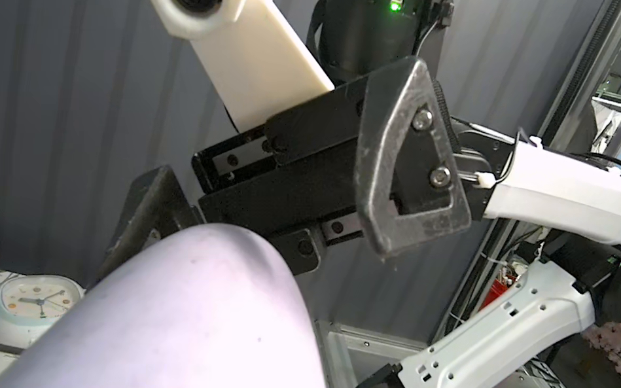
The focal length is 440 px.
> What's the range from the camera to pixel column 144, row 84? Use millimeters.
Roughly 589 millimeters.
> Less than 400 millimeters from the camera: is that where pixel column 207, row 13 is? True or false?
true
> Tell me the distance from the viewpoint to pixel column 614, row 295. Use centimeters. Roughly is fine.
The camera is 39 centimeters from pixel column 614, row 295.
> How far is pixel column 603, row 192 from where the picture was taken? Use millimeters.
Roughly 361 millimeters from the viewpoint.
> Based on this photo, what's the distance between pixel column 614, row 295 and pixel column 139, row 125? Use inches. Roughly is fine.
About 23 inches.
